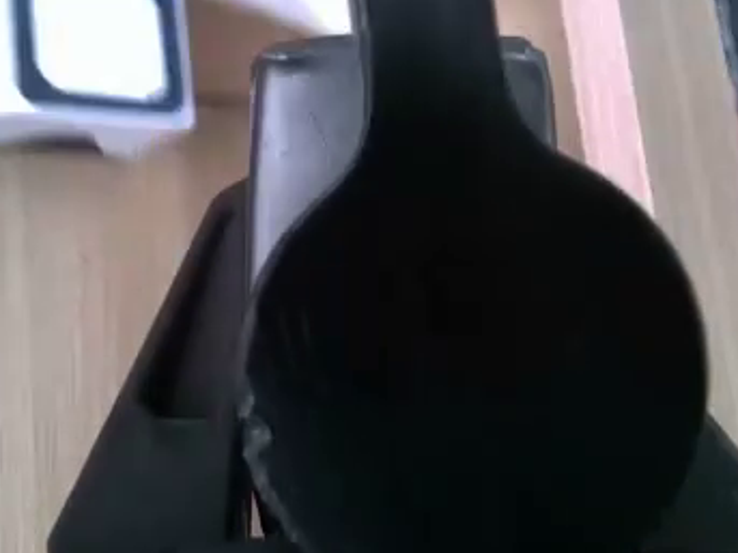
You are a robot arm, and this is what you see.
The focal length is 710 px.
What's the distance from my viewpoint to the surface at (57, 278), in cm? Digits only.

37.3

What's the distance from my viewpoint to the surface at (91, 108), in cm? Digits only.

33.0

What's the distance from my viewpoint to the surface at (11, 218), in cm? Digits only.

35.5

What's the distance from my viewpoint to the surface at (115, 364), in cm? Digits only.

39.4

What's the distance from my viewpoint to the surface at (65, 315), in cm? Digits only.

37.4

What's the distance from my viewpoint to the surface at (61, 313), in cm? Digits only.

37.2

